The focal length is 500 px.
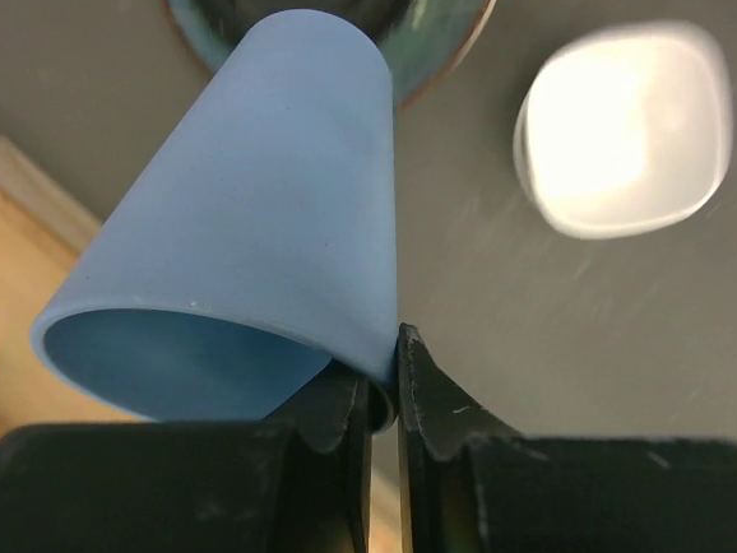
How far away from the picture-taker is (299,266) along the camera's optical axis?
10.5 centimetres

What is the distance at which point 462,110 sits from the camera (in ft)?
1.109

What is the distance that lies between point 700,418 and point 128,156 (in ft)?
1.588

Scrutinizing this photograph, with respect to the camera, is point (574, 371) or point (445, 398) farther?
point (574, 371)

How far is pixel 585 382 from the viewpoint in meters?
0.380

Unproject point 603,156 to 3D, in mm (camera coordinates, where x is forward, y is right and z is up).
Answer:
(264, 127, 65)

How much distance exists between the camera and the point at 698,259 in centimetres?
34.1

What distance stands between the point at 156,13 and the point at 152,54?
2.7 cm

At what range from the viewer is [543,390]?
387mm

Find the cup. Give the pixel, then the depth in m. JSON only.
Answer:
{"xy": [249, 196], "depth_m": 0.111}

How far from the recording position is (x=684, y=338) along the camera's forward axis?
0.358 m

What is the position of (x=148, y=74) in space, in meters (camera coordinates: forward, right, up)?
(0.363, -0.160, 0.147)

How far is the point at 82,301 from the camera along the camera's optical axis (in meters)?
0.096

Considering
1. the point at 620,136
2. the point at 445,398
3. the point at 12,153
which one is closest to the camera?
the point at 445,398

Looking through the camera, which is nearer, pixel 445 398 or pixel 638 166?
pixel 445 398

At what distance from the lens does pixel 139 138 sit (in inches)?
14.87

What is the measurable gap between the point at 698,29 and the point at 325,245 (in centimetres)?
32.4

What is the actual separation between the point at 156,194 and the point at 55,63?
34.6cm
